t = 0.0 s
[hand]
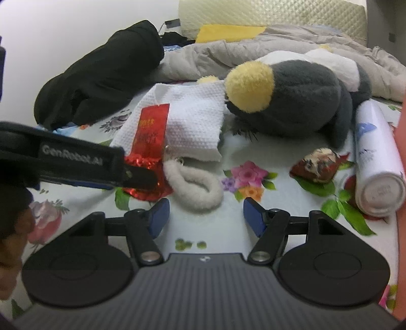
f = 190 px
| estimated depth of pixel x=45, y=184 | 227 millimetres |
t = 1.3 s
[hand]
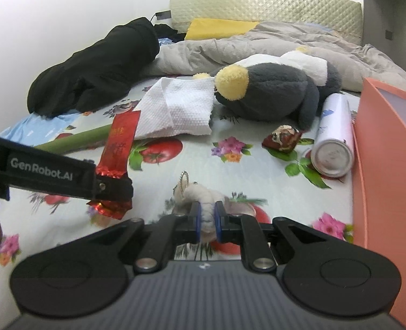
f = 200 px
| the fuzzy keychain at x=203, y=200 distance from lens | 138 millimetres |
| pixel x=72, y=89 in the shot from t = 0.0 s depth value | 377 millimetres |
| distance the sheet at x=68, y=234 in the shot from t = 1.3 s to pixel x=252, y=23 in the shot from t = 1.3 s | 1839 millimetres |
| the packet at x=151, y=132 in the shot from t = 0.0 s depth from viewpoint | 195 millimetres |
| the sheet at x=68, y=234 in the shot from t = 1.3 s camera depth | 186 millimetres |
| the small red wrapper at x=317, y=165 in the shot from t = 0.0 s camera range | 153 millimetres |
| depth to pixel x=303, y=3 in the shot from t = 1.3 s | 1120 millimetres |
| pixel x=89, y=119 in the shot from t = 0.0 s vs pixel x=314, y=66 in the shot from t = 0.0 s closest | pixel x=314, y=66 in the shot from t = 0.0 s |
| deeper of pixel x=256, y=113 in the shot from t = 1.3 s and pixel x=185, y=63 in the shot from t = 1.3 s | pixel x=185, y=63 in the shot from t = 1.3 s |
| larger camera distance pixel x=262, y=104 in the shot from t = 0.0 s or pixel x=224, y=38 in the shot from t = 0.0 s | pixel x=224, y=38 in the shot from t = 0.0 s |
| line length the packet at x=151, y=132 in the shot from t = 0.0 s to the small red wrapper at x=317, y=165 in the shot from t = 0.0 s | 171 millimetres |
